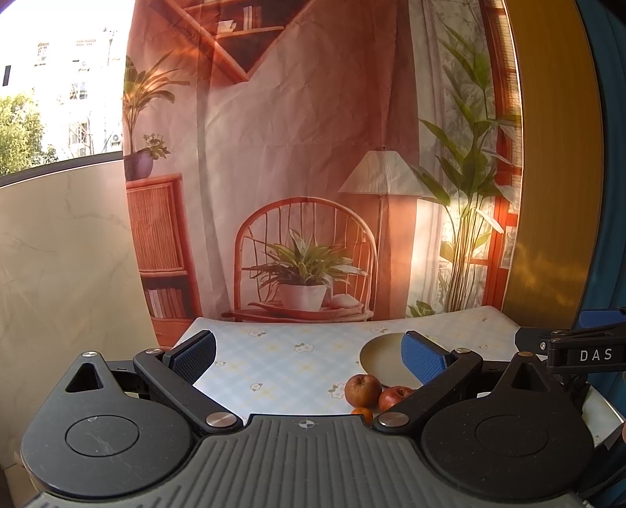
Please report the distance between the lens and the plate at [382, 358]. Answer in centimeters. 59.8cm
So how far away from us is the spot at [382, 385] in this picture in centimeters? 52.1cm
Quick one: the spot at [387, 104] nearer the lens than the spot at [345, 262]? yes
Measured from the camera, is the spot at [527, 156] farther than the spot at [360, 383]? yes
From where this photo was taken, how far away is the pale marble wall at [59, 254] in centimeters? 72.8cm
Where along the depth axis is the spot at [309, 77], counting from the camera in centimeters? 64.3cm
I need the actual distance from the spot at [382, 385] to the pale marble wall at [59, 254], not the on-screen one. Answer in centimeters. 104.1cm
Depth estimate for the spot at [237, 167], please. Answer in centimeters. 73.2cm
